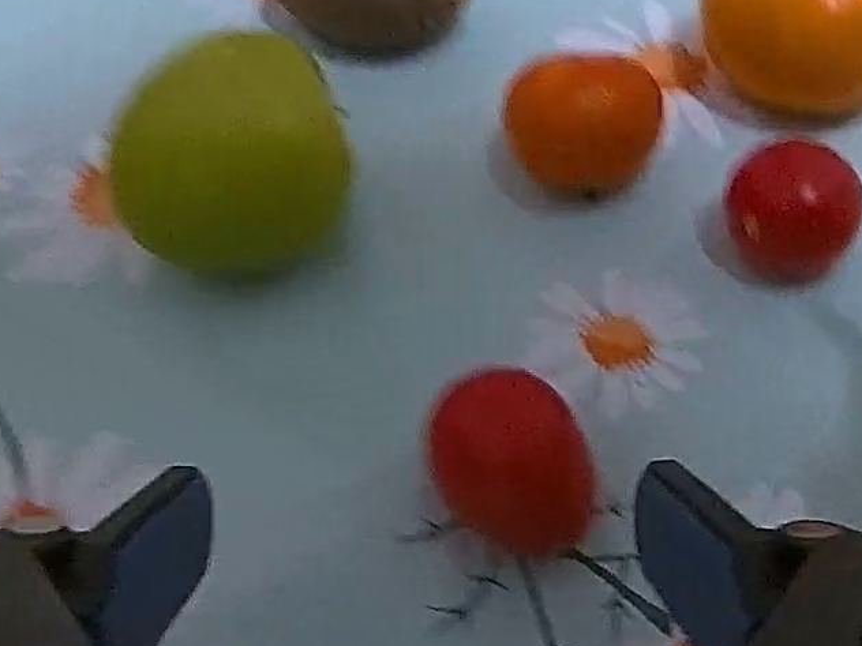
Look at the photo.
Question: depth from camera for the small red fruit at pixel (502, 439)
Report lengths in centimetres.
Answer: Roughly 16.9 centimetres.

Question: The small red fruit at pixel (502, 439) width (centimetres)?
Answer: Roughly 2.7 centimetres.

